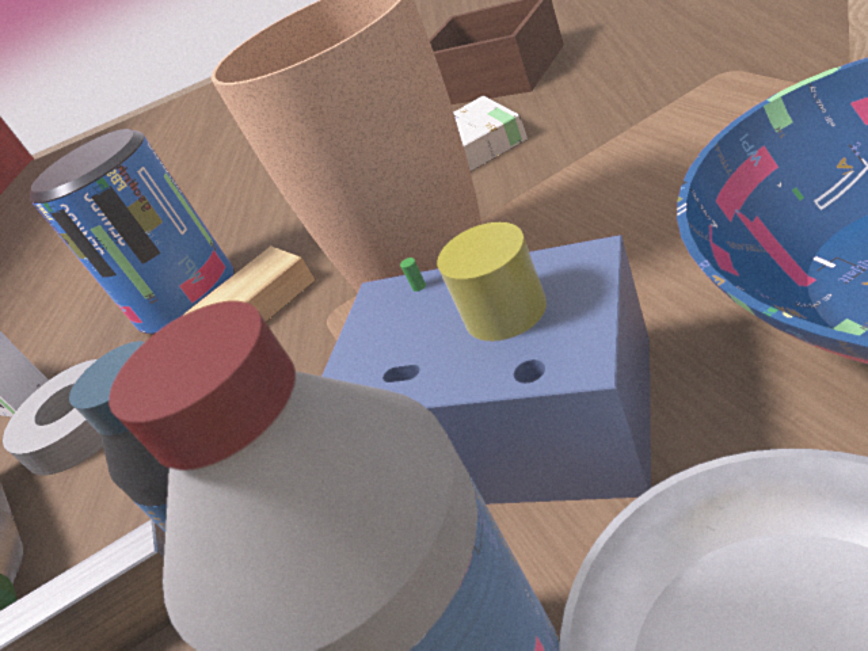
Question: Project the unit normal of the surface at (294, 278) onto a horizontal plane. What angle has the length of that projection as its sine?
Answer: Approx. 90 degrees.

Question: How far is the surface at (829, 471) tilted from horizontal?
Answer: Approx. 81 degrees.

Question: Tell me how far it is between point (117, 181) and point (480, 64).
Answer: Approx. 10.7 inches.

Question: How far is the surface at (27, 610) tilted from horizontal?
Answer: Approx. 0 degrees.

